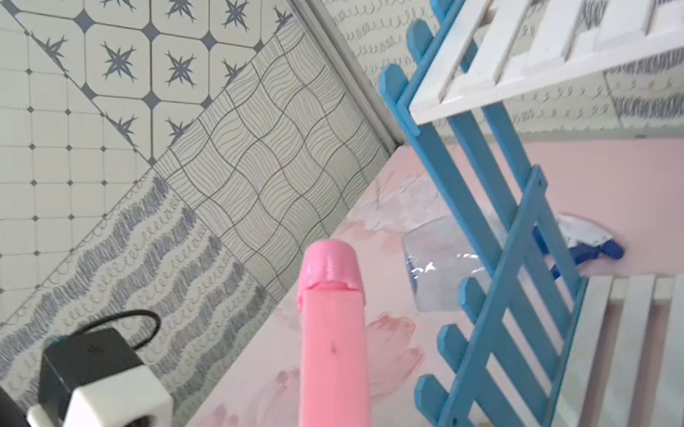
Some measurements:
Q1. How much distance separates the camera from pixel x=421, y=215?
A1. That's 72.1 cm.

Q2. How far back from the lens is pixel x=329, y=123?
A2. 89.0 cm.

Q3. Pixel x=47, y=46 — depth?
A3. Roughly 64.5 cm from the viewpoint.

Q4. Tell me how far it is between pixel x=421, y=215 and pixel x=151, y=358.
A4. The distance is about 43.4 cm.

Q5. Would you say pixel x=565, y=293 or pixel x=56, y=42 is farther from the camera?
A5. pixel x=56, y=42

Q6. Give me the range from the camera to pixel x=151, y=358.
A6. I'd say 73.7 cm.

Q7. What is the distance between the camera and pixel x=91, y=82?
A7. 67.6 cm.

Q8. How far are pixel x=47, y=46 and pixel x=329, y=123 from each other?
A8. roughly 41.7 cm

